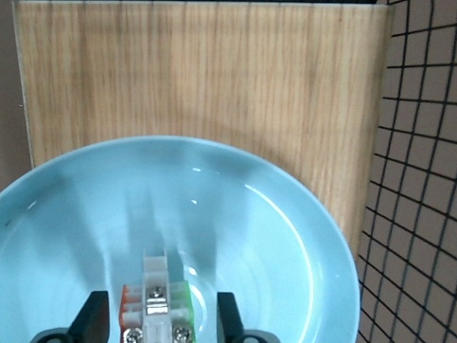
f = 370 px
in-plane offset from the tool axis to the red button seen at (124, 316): Left: 1.4 centimetres, up: 1.0 centimetres
